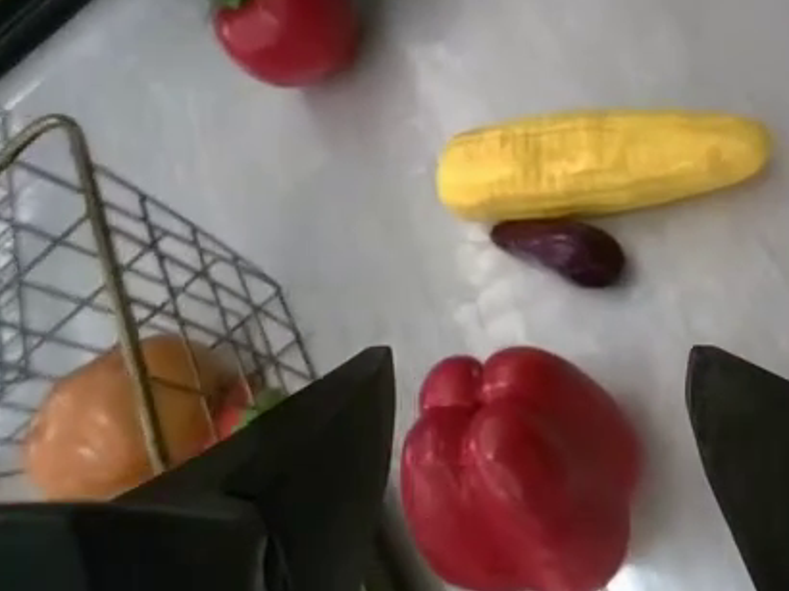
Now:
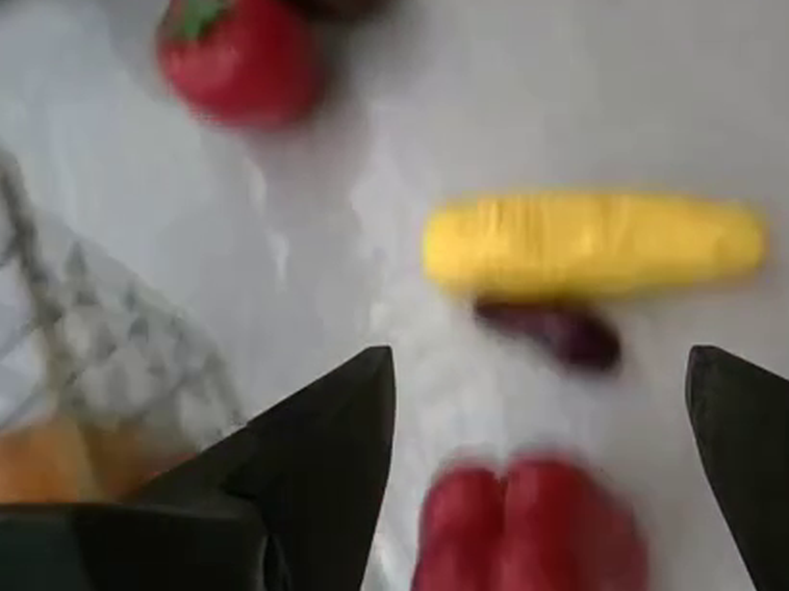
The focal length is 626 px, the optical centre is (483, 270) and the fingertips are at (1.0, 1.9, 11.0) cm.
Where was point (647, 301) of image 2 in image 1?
[653, 213]
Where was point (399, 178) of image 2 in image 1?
[430, 117]
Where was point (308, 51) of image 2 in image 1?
[345, 5]
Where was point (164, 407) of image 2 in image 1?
[236, 335]
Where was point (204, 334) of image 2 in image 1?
[261, 271]
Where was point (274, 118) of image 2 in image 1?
[318, 72]
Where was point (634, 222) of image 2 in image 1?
[627, 140]
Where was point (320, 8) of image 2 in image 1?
out of view
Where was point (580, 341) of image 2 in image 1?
[586, 259]
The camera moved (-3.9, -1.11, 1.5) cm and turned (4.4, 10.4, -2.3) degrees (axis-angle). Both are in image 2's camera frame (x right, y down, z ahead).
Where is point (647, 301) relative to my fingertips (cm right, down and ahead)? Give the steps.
Match in image 1: (653, 213)
Lens distortion: small
Without the rotation = (653, 213) rotated by (-4.4, -10.4, 2.3) degrees = (536, 267)
Shift in x = 536 − 647 = -111 px
Pixels from centre = 536 − 483 = 53 px
Depth = (focal length × move right − pixels from centre × move ahead) ÷ shift = (626 × (-3.9) − 53 × 1.5) ÷ (-111) = (-2441.4 − 79.5) ÷ (-111) = -2520.9 ÷ (-111) = 22.7 cm
Right of the camera = (x − centre x) × depth ÷ focal length = (647 − 483) × 22.7 ÷ 626 = 5.9 cm
Down from the camera = (y − centre y) × depth ÷ focal length = (301 − 270) × 22.7 ÷ 626 = 1.1 cm
Offset = (right, down, depth) − fingertips = (5.9, 1.1, 22.7) − (1.0, 1.9, 11.0) = (4.9, -0.8, 11.7) cm
Between the fingers? no
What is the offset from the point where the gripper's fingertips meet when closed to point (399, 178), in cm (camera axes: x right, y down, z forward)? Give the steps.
Match in image 1: (430, 117)
Lens distortion: small
Without the rotation = (430, 117) rotated by (-4.4, -10.4, 2.3) degrees = (320, 159)
Shift in x = 320 − 399 = -79 px
Pixels from centre = 320 − 483 = -163 px
Depth = (focal length × move right − pixels from centre × move ahead) ÷ shift = (626 × (-3.9) − (-163) × 1.5) ÷ (-79) = (-2441.4 − (-244.5)) ÷ (-79) = -2196.9 ÷ (-79) = 27.8 cm
Right of the camera = (x − centre x) × depth ÷ focal length = (399 − 483) × 27.8 ÷ 626 = -3.7 cm
Down from the camera = (y − centre y) × depth ÷ focal length = (178 − 270) × 27.8 ÷ 626 = -4.1 cm
Offset = (right, down, depth) − fingertips = (-3.7, -4.1, 27.8) − (1.0, 1.9, 11.0) = (-4.7, -6.0, 16.8) cm
Between the fingers? no
